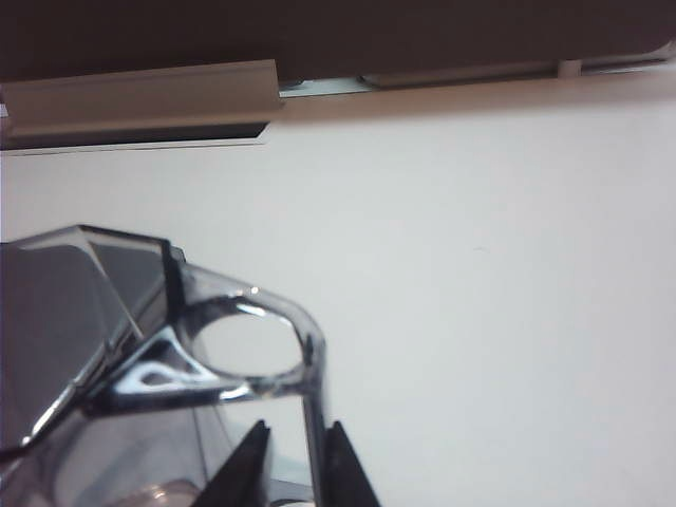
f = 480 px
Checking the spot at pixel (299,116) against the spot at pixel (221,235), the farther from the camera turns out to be the spot at pixel (299,116).
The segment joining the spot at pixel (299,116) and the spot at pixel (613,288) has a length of 38.2 centimetres.
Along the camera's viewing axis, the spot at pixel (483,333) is 22.3 centimetres out.
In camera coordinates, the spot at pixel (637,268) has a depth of 24.9 centimetres.
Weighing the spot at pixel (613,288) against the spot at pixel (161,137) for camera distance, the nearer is the spot at pixel (613,288).
